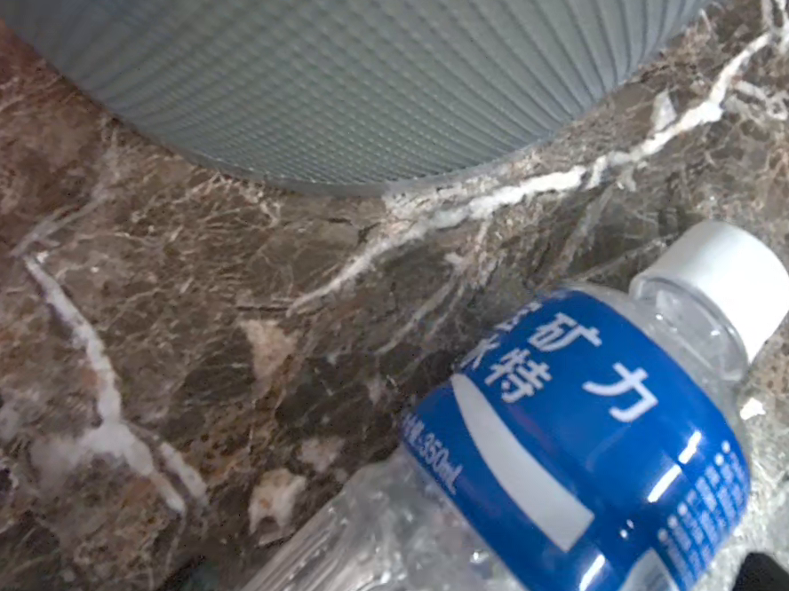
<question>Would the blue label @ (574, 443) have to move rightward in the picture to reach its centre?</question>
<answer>No</answer>
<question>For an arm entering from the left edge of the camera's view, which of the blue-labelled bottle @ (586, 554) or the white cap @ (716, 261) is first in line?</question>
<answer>The blue-labelled bottle</answer>
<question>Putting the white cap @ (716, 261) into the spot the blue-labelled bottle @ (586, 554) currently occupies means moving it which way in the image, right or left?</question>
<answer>Left</answer>
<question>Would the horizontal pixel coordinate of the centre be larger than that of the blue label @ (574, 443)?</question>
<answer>No</answer>
